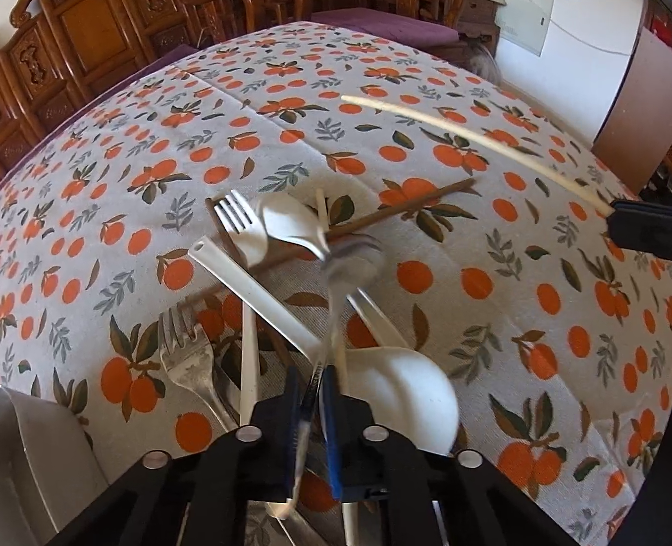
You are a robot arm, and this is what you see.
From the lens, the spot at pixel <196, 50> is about 71.2 centimetres away.
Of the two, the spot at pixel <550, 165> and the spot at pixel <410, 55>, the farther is the spot at pixel <410, 55>.
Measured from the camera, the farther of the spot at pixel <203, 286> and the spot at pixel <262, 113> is the spot at pixel <262, 113>.
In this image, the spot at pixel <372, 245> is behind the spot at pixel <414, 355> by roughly 4.7 centimetres.
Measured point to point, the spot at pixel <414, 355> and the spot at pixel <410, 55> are 42.3 centimetres apart.
